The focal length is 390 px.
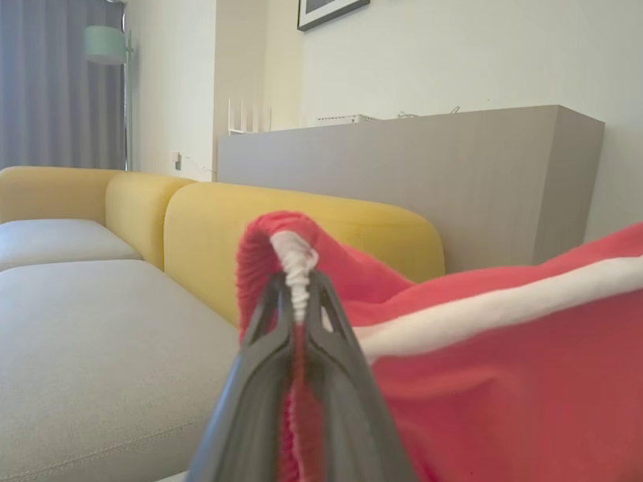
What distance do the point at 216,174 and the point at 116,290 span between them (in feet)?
3.140

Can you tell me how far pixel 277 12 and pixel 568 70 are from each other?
1.427 m

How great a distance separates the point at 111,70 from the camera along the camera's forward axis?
10.564ft

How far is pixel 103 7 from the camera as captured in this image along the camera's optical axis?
10.275 ft

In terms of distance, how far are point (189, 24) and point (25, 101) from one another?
1.798 meters

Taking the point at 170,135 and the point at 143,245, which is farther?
the point at 170,135

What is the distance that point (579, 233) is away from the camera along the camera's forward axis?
2.921 feet

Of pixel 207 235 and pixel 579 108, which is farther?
pixel 207 235

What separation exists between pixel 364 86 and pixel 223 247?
0.828 m

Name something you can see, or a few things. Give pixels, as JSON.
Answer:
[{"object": "garment", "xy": [526, 407]}]

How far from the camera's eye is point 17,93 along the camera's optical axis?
281.7 cm

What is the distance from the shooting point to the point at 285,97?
6.119 feet

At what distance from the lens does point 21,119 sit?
9.372ft

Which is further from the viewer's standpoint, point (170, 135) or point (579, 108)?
point (170, 135)

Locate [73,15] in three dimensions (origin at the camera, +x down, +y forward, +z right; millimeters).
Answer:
(-1846, 2995, -2020)

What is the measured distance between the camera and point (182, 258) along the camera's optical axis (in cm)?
136.7

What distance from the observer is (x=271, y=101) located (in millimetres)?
1968

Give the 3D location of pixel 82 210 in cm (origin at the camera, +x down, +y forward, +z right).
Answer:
(-20.3, 244.5, -157.4)
